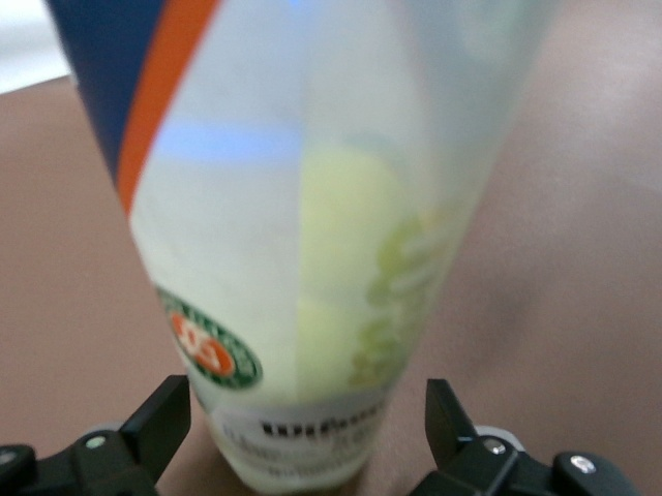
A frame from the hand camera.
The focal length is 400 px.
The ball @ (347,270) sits 7.7 centimeters from the camera.
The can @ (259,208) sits 6.7 centimeters from the camera.
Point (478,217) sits 30.5 centimeters from the camera.
